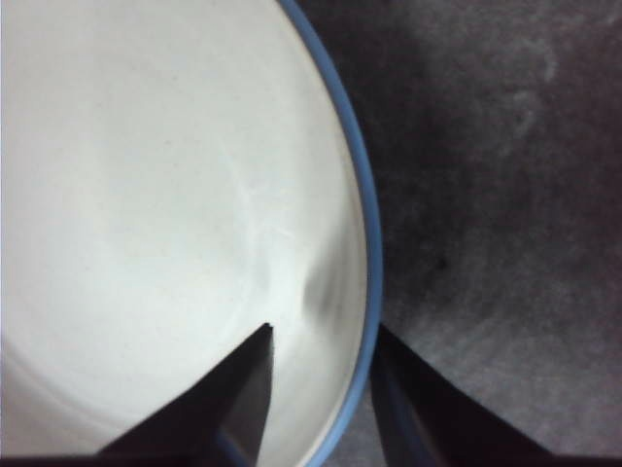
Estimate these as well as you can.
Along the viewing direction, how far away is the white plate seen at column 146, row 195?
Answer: roughly 0.153 m
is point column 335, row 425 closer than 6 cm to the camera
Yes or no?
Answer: no
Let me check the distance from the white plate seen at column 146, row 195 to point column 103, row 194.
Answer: roughly 0.019 m
